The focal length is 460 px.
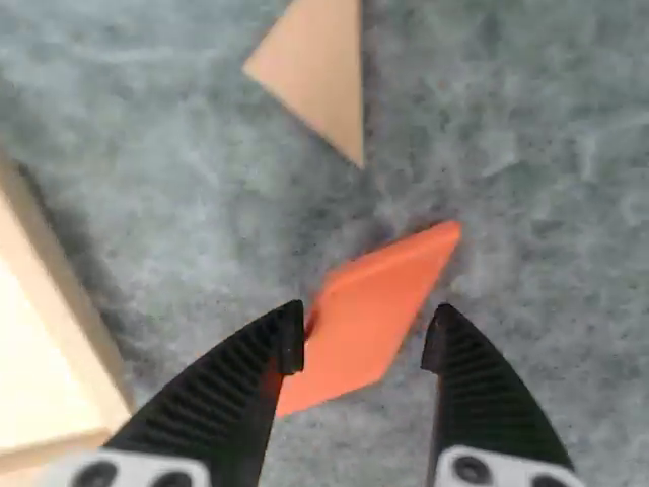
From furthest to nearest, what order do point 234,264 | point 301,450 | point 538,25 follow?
point 301,450
point 234,264
point 538,25

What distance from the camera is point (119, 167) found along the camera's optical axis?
0.377 ft

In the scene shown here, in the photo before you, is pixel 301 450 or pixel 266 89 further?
pixel 301 450

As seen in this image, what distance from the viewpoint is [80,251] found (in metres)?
0.12

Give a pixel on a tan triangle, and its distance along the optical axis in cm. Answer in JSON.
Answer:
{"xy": [313, 66], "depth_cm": 9.8}

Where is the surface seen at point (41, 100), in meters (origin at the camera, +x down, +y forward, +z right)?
(-0.034, 0.109, -0.070)

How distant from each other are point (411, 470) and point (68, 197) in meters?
0.13

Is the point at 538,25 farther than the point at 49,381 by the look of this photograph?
No

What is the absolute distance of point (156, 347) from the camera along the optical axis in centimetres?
13.6

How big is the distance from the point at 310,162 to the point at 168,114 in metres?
0.04

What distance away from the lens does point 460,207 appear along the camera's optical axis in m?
0.12

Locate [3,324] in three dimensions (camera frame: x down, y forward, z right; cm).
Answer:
(2.3, 13.3, -9.6)

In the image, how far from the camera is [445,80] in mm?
105

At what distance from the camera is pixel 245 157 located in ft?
0.37

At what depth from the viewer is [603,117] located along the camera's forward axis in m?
0.11

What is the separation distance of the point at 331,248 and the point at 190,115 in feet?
0.16

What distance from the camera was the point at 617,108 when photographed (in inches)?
4.17

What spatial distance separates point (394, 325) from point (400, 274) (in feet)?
0.05

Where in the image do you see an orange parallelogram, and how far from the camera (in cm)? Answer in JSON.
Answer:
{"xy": [370, 305], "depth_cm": 11.5}
